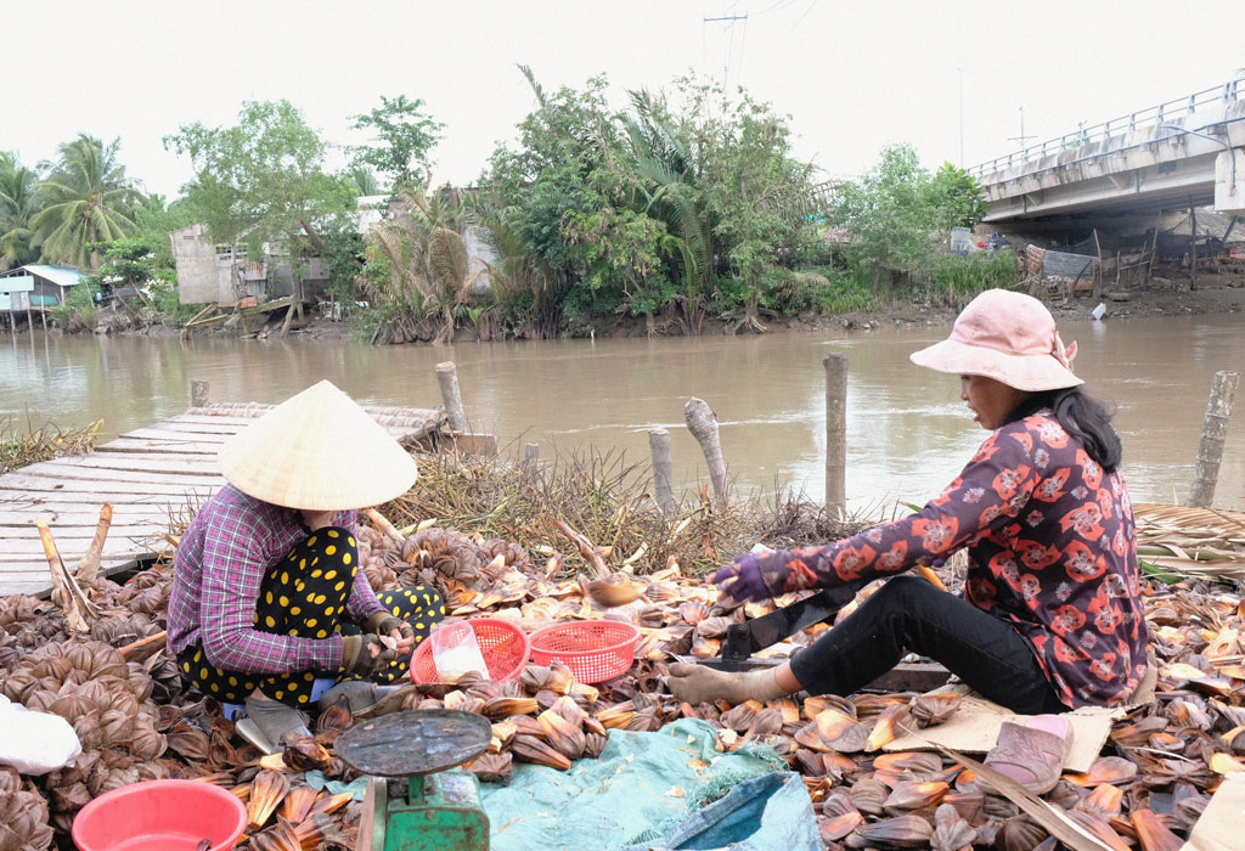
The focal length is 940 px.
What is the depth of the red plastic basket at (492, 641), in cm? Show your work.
Edges: (413, 653), (530, 650)
Actual size ≈ 31.6 cm
Size in the image = √((530 - 413)² + (653 - 650)²) = 117 px
Depth = focal length × actual size / size in the image = 940 × 31.6 / 117 = 253.9 cm
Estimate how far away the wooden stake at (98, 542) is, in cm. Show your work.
Edges: (112, 509), (80, 586)
Actual size ≈ 26.5 cm
Size in the image = √((112 - 80)² + (586 - 509)²) = 83 px
Depth = focal length × actual size / size in the image = 940 × 26.5 / 83 = 300.1 cm
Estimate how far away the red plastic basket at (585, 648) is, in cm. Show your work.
Edges: (529, 639), (640, 639)
Actual size ≈ 29.1 cm
Size in the image = 640 - 529 = 111 px
Depth = focal length × actual size / size in the image = 940 × 29.1 / 111 = 246.4 cm
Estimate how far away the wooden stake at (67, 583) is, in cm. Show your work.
Edges: (35, 520), (86, 633)
Actual size ≈ 36.1 cm
Size in the image = √((86 - 35)² + (633 - 520)²) = 124 px
Depth = focal length × actual size / size in the image = 940 × 36.1 / 124 = 273.7 cm
